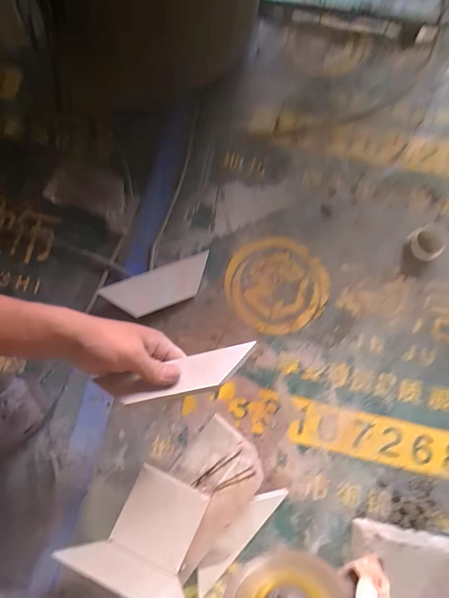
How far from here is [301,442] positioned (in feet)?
1.602

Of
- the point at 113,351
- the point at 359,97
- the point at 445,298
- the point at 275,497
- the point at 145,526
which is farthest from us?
the point at 359,97

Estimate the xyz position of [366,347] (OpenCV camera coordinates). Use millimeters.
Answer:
(227, 78, 514)

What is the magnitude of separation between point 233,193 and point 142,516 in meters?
0.499

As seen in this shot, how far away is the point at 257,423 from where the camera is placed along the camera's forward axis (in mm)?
492

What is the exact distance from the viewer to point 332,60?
61.8cm

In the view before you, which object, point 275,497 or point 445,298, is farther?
point 445,298

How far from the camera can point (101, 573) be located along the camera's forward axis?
1.331ft

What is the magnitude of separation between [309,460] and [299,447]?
2.5 cm

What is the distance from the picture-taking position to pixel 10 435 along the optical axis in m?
0.439

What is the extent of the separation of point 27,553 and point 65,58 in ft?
2.733

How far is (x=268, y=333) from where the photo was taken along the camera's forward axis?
517 millimetres

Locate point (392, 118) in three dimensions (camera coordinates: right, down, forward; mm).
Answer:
(308, -330, 588)

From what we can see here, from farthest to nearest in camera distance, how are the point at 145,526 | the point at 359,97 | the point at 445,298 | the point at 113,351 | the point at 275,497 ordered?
the point at 359,97 > the point at 445,298 > the point at 275,497 > the point at 145,526 > the point at 113,351

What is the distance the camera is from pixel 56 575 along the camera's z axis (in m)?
0.448

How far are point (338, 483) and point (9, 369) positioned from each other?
0.533 meters

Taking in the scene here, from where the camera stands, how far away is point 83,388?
504mm

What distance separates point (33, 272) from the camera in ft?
1.773

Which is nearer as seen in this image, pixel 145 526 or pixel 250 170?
pixel 145 526

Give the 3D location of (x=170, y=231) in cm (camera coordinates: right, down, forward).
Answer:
(-9.2, -11.6, 54.7)

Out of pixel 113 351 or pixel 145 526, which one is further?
pixel 145 526

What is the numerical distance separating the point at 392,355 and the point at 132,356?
0.407 meters

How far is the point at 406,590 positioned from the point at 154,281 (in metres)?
0.537
